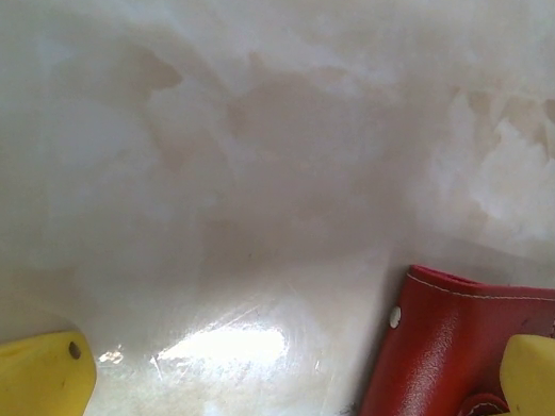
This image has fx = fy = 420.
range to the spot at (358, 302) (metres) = 0.12
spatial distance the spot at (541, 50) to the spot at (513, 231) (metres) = 0.06
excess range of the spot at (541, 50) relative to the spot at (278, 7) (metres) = 0.04
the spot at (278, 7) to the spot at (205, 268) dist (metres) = 0.06
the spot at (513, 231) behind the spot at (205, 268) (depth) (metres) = 0.04
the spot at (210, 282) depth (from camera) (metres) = 0.10
